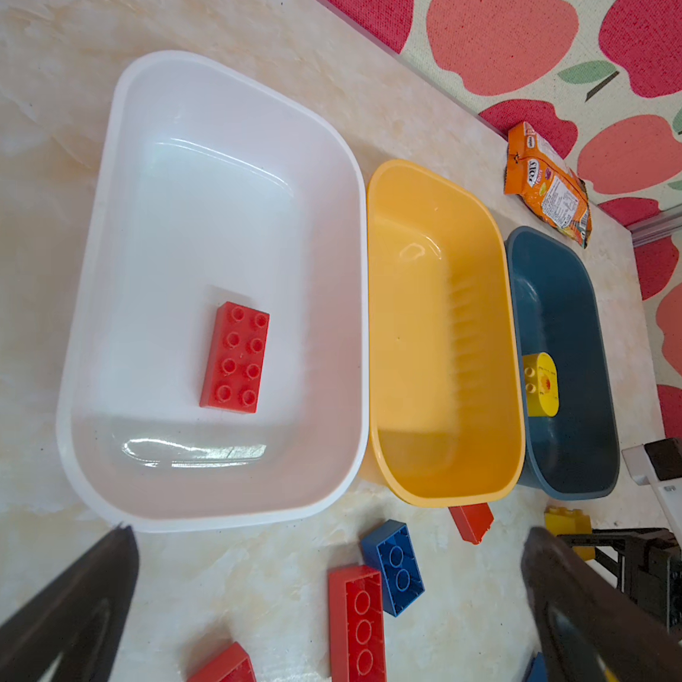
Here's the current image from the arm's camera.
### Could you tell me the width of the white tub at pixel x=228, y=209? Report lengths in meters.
0.161 m

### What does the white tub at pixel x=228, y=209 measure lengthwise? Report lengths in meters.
0.245 m

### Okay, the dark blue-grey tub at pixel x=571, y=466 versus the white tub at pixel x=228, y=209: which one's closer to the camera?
the white tub

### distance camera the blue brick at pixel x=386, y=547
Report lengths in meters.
0.293 m

